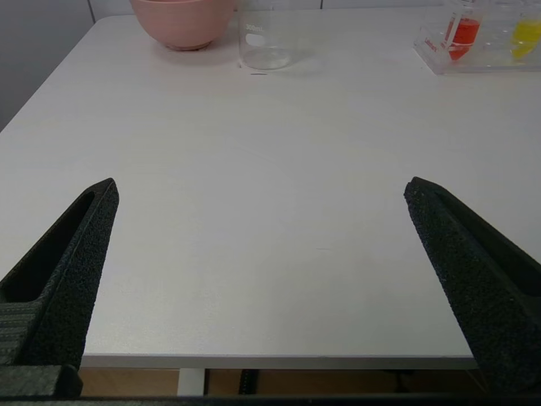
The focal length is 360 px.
What's the depth to the spot at column 214, row 121?
About 37.2 centimeters
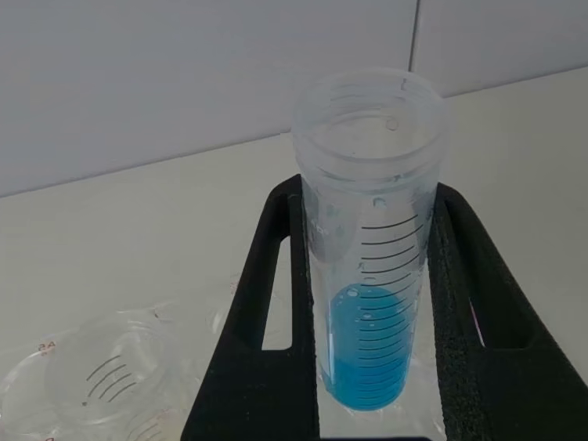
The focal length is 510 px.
What's the depth to the spot at column 62, row 359?
About 26.8 centimeters
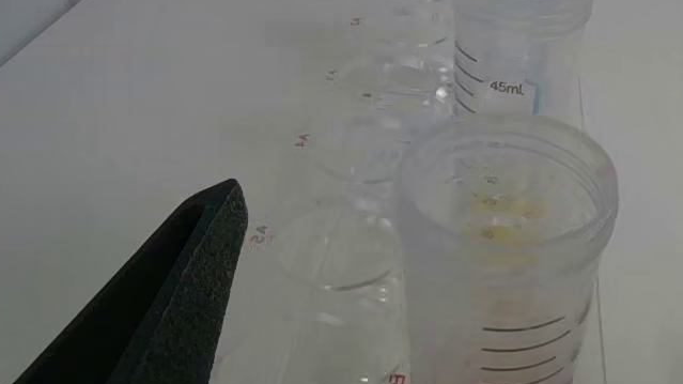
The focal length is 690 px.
What's the depth to the spot at column 244, row 372?
About 22.0 centimeters
